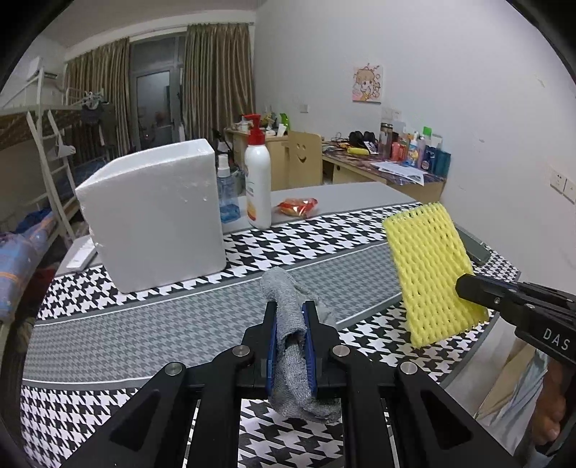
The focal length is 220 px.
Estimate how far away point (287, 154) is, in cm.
143.1
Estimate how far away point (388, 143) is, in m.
1.111
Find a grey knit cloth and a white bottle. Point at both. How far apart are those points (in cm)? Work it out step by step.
Grey knit cloth: at (292, 345), depth ≈ 10.2 cm
White bottle: at (257, 187), depth ≈ 35.0 cm
Gap across the image ≈ 16.0 cm
Depth gap = 35.0 - 10.2 = 24.8 cm
Total distance = sqrt(gap across the image^2 + depth gap^2) = sqrt(16.0^2 + 24.8^2) = 29.5 cm
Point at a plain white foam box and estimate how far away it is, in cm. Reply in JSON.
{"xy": [154, 216], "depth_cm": 21.4}
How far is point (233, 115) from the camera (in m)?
3.129
